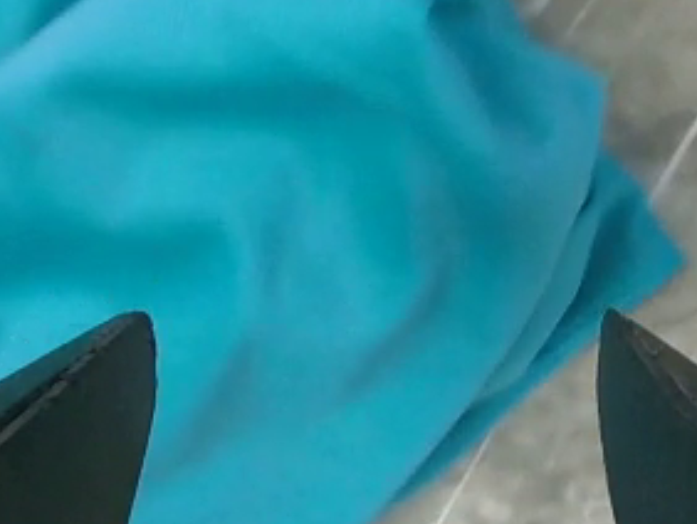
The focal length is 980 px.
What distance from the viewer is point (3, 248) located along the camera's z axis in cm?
24.3

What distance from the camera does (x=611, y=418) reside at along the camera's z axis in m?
0.135

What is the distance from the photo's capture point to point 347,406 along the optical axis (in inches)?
9.70

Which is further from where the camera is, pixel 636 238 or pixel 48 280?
pixel 636 238

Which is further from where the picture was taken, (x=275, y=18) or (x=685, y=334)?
(x=685, y=334)

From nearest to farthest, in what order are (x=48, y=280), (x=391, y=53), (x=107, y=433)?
1. (x=107, y=433)
2. (x=391, y=53)
3. (x=48, y=280)

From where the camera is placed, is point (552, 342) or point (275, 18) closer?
point (275, 18)

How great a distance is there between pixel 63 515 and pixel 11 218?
0.134 meters

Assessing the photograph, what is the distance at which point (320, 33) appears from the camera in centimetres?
18.9

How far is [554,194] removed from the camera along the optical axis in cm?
21.0

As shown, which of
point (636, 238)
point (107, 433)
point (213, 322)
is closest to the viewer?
point (107, 433)

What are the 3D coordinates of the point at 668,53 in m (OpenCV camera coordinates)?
(0.093, -0.060, 0.274)

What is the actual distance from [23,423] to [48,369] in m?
0.018

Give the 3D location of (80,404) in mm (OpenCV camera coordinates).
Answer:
(-32, 17, 120)

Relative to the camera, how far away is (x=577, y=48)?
0.920 ft

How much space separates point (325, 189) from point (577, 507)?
0.454 feet

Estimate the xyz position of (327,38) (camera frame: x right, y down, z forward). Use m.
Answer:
(-0.004, -0.044, 0.189)

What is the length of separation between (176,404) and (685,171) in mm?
155

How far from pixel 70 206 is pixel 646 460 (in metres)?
0.152

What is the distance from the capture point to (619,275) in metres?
0.273

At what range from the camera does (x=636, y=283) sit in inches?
10.74

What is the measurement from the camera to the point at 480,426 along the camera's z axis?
0.944 feet

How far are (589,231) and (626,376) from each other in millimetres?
140
